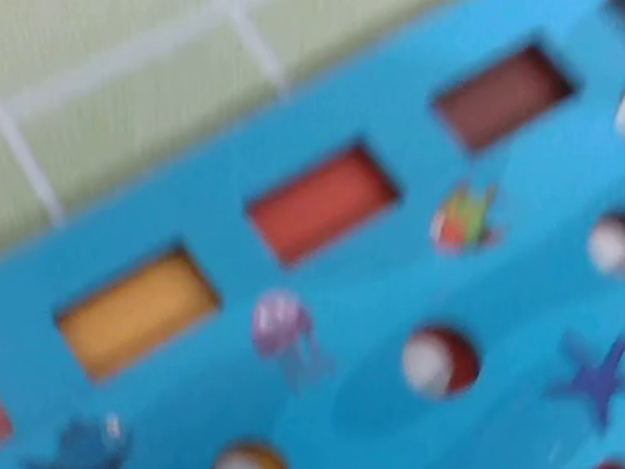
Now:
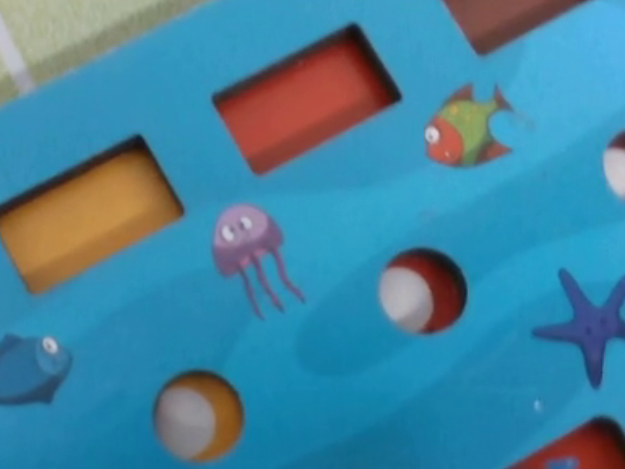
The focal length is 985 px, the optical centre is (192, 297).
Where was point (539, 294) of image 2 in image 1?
[547, 354]
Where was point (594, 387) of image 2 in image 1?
[601, 434]
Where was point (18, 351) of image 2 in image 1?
[84, 432]
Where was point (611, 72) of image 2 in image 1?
[587, 161]
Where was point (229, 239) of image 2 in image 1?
[266, 323]
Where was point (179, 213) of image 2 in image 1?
[218, 304]
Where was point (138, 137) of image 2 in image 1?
[179, 240]
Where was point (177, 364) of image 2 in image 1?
[228, 434]
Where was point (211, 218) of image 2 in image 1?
[249, 306]
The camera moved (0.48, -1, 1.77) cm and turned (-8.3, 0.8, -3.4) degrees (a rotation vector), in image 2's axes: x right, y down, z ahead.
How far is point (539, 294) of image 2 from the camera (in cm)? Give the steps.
Same point in image 1: (547, 354)
Lens distortion: small
With the camera's turn undone = (547, 354) rotated by (8.3, -0.8, 3.4) degrees = (532, 232)
Disparity in y = 232 − 294 = -62 px
Pixels from centre = 232 − 297 = -65 px
Depth = (focal length × move down − pixels from centre × move ahead) ÷ disparity = (985 × (-1) − (-65) × 1.77) ÷ (-62) = (-985 − (-115.05)) ÷ (-62) = -869.95 ÷ (-62) = 14.0 cm
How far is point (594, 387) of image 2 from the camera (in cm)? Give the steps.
Same point in image 1: (601, 434)
Lens distortion: small
With the camera's turn undone = (601, 434) rotated by (8.3, -0.8, 3.4) degrees = (576, 313)
Disparity in y = 313 − 387 = -74 px
Pixels from centre = 313 − 297 = 16 px
Depth = (focal length × move down − pixels from centre × move ahead) ÷ disparity = (985 × (-1) − 16 × 1.77) ÷ (-74) = (-985 − 28.32) ÷ (-74) = -1013.32 ÷ (-74) = 13.7 cm
